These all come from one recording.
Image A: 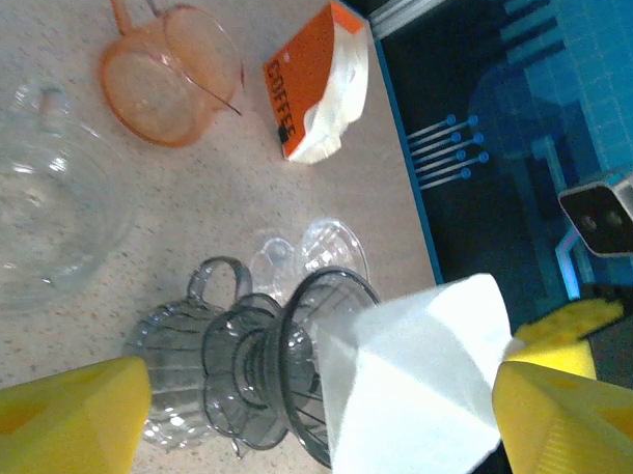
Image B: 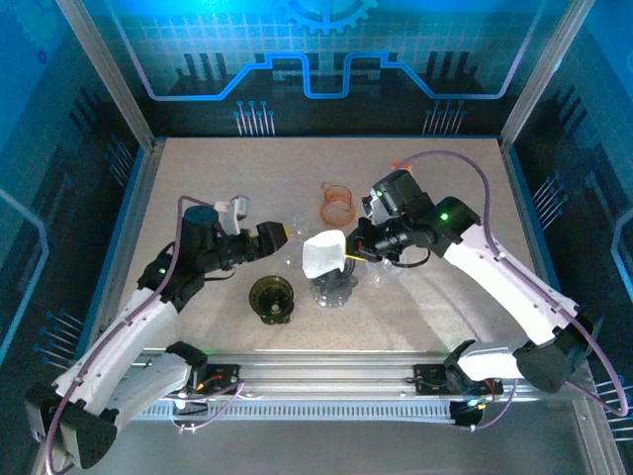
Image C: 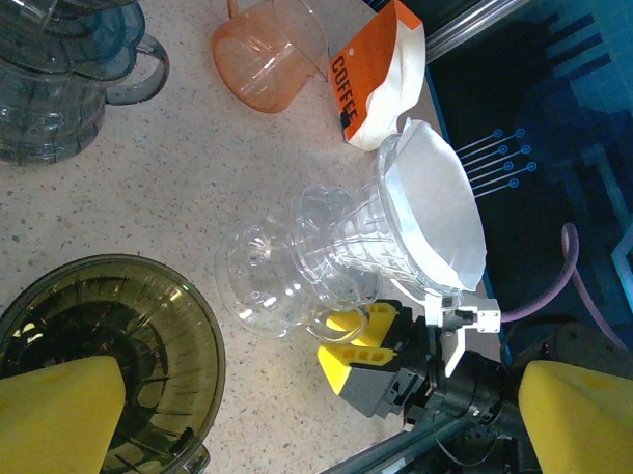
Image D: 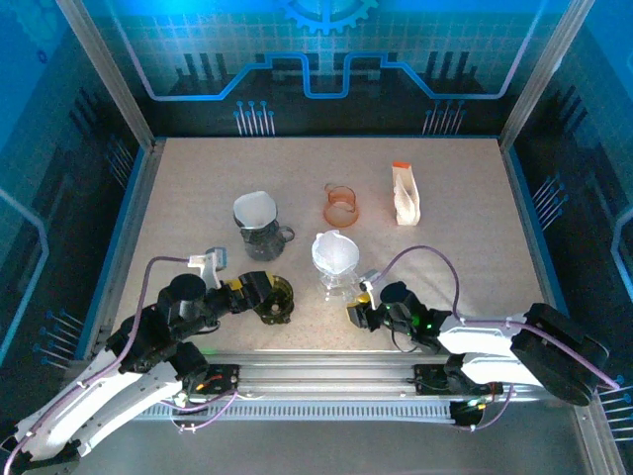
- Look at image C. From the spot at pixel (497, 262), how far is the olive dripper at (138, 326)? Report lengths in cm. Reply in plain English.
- Estimated: 73.1 cm.
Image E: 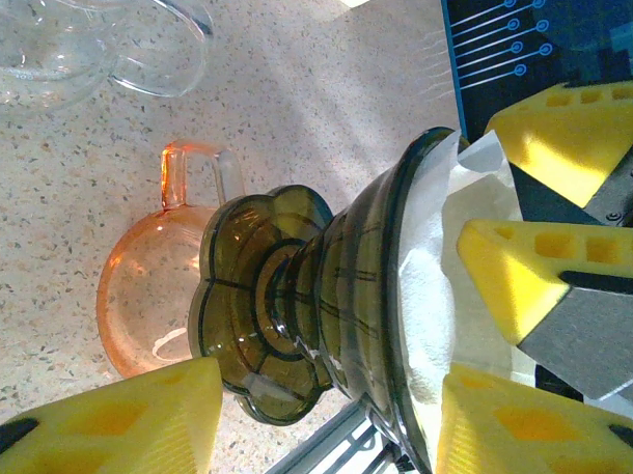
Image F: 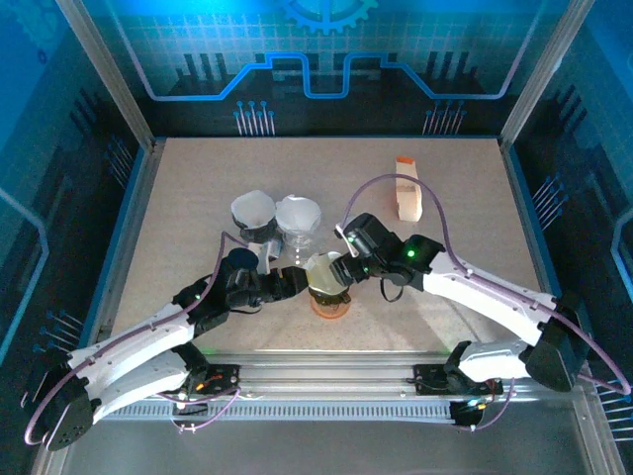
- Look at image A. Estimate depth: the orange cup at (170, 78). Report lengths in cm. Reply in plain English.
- 39.0 cm from the camera.
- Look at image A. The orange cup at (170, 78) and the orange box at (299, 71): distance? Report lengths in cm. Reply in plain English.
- Looks like 14.5 cm.
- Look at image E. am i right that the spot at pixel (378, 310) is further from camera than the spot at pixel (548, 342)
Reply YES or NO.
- NO
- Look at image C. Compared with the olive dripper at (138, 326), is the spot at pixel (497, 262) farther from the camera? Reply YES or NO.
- YES
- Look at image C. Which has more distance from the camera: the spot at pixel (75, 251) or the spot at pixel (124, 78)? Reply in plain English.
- That's the spot at pixel (75, 251).
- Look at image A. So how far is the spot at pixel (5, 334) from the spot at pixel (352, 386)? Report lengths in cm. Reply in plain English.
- Close to 22.7 cm.
